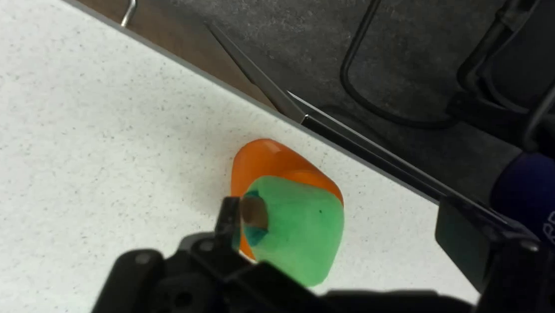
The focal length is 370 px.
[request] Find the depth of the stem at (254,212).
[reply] It's 18.9 cm away.
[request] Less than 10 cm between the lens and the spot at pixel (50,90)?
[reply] Nope
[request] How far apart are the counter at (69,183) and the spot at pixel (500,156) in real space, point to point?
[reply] Looks like 182.4 cm.
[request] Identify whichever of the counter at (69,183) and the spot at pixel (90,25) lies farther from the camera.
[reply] The more distant is the counter at (69,183).
